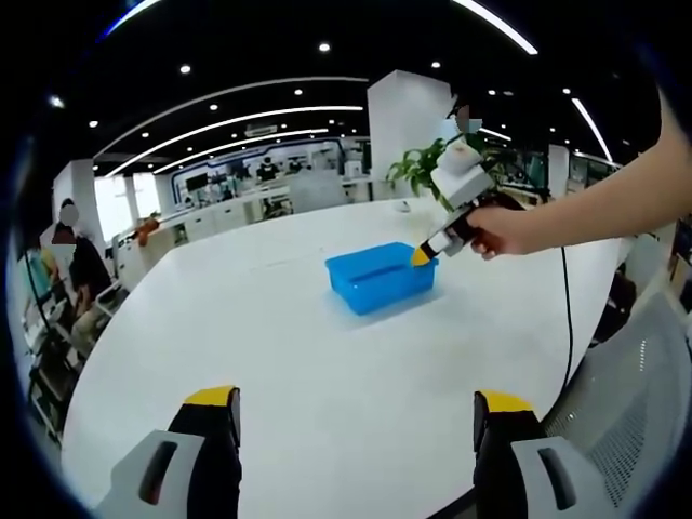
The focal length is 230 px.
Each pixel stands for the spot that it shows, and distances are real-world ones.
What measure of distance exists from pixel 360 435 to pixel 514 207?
31.1cm

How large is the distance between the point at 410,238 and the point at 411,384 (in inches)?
18.80

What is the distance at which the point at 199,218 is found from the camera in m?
2.082

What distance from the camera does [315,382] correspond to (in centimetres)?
23.6

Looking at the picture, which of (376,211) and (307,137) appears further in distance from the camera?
(307,137)

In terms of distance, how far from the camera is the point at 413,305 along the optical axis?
35.3 centimetres

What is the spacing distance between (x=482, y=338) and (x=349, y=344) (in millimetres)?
181

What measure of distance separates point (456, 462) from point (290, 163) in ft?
18.300

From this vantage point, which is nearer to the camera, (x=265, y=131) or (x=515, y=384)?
(x=515, y=384)

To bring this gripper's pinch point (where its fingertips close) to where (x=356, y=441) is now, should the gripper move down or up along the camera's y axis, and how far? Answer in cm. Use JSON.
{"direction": "down", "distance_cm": 9.0}

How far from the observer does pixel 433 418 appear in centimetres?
18.4

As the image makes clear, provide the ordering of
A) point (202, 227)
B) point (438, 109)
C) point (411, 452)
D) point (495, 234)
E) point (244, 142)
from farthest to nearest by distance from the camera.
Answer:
point (244, 142) > point (438, 109) > point (202, 227) > point (495, 234) > point (411, 452)

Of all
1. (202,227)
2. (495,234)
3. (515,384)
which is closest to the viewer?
(515,384)

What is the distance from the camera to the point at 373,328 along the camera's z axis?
31.5 centimetres

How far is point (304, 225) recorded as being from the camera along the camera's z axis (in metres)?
0.848

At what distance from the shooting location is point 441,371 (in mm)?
235

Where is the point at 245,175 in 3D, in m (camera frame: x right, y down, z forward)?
(-2.657, -2.431, 4.464)

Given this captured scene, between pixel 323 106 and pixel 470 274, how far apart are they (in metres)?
5.067

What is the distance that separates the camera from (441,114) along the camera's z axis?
2.569m

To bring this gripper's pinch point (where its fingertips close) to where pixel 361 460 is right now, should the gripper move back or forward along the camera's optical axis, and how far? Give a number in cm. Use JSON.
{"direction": "forward", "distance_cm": 3.8}

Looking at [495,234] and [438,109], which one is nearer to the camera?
[495,234]

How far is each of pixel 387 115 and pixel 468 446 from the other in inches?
144.31

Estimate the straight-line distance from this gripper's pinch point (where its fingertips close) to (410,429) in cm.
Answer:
11.2

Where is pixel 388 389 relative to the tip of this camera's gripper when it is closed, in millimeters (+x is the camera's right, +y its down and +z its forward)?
(28, 59, 107)

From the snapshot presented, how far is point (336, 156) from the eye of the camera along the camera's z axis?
15.635 ft

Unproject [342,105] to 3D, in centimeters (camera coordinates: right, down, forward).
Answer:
(-37.3, -375.4, 385.8)

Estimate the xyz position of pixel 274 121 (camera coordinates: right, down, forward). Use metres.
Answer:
(-1.962, -3.628, 4.047)
